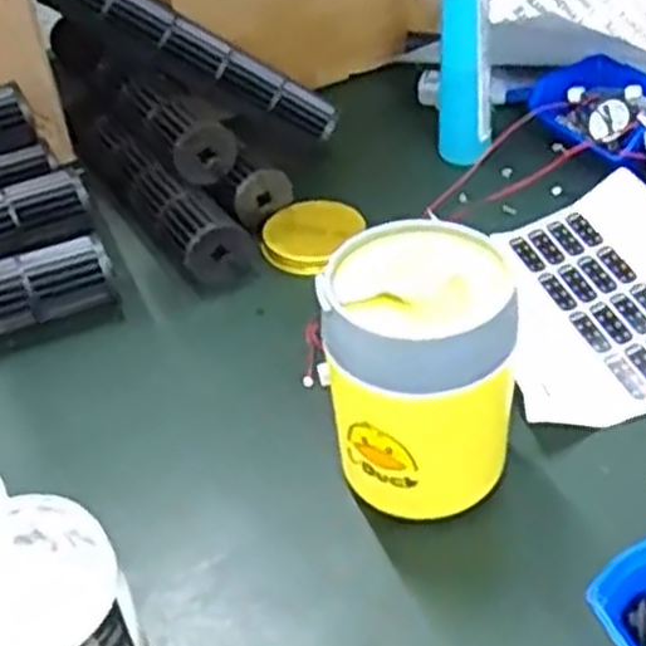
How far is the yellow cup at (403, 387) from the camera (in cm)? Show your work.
Opposite edges: (415, 219), (415, 520)
Actual size: about 14.8 cm
Size in pixels = 520 - 219 = 301 px
Focal length: about 970 px
Distance from the camera = focal length * actual size / size in pixels = 970 * 14.8 / 301 = 47.7 cm
